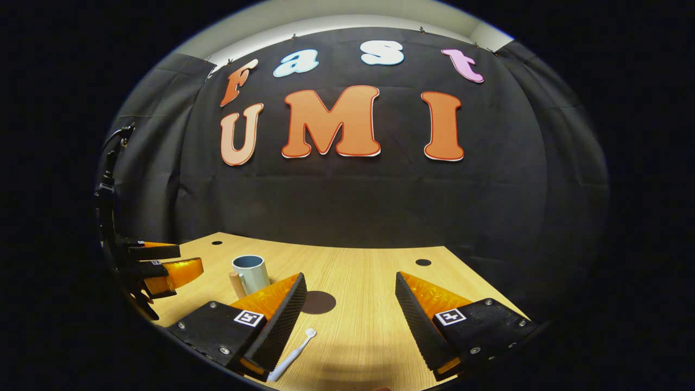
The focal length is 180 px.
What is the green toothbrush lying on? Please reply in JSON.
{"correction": "the toothbrush is white, not green", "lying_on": "the wooden table"}
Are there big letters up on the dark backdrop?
Yes, there are.
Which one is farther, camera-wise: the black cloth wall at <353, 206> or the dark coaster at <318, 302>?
black cloth wall
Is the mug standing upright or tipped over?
The mug is standing upright.
